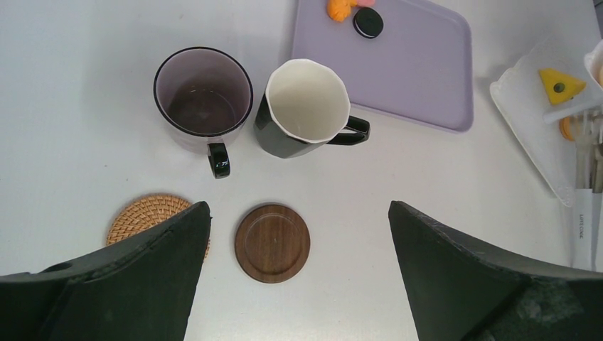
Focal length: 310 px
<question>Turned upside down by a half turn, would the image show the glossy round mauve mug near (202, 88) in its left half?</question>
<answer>No.</answer>
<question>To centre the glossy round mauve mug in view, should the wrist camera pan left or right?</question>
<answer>Left.</answer>
